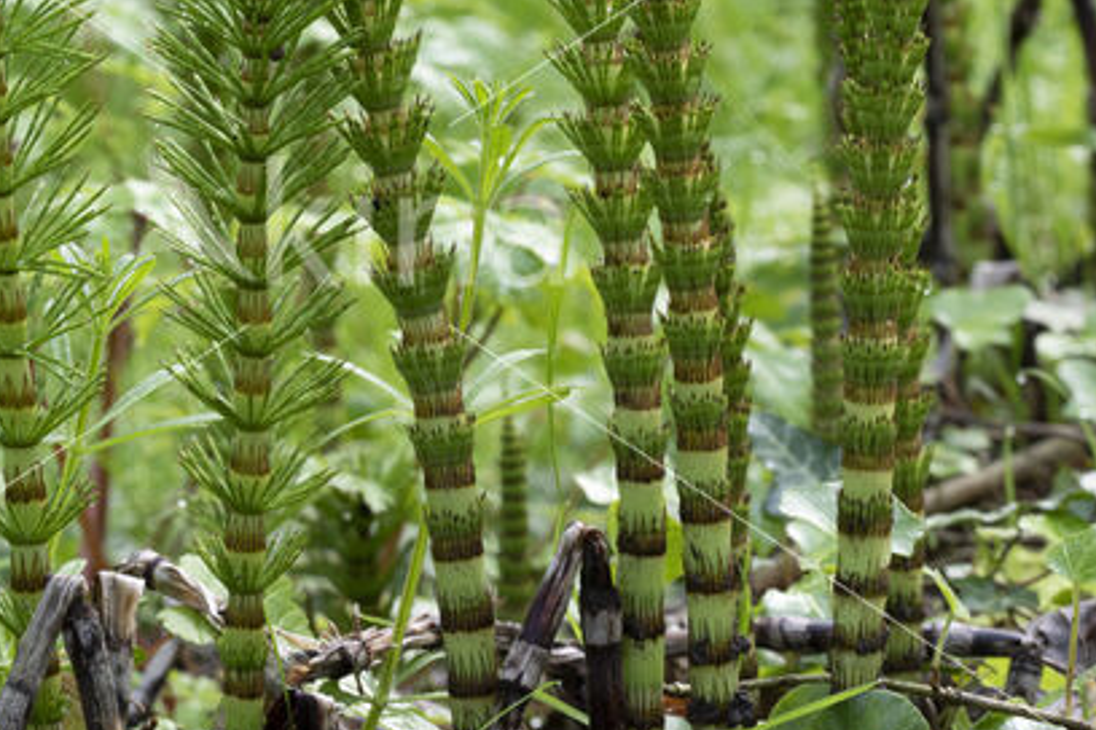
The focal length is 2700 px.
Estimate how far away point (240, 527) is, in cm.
72.8
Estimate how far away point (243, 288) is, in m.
0.711
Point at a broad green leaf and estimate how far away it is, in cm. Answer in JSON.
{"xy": [842, 725], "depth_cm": 77.9}
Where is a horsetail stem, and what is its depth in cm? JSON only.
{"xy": [882, 207], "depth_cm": 74.5}
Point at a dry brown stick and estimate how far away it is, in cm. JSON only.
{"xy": [925, 691], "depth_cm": 80.3}
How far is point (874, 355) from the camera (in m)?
0.757
